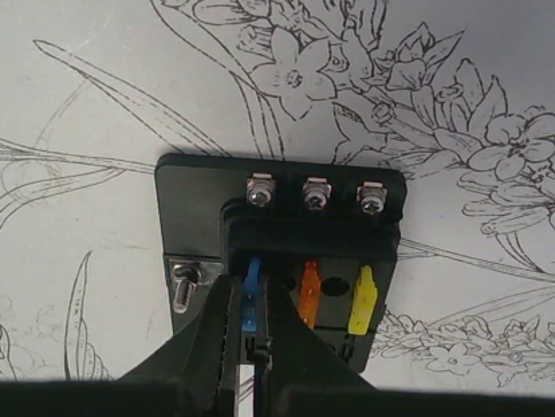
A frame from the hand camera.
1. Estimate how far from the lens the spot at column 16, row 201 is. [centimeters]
16.3
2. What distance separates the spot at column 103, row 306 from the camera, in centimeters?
19.4
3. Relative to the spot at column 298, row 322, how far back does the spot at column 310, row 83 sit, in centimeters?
2.9
